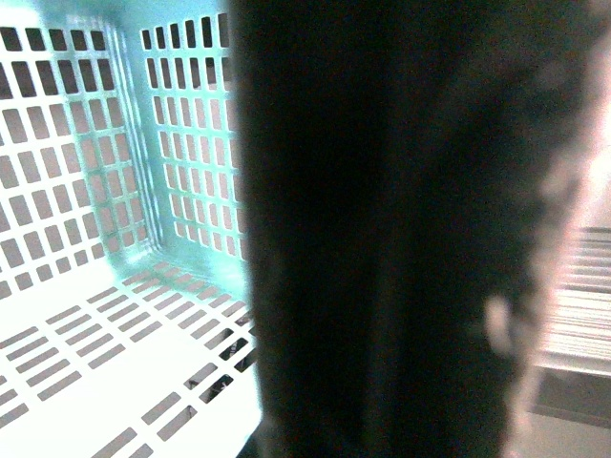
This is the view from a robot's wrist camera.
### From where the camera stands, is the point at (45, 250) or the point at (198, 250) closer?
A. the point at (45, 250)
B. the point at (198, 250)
A. the point at (45, 250)

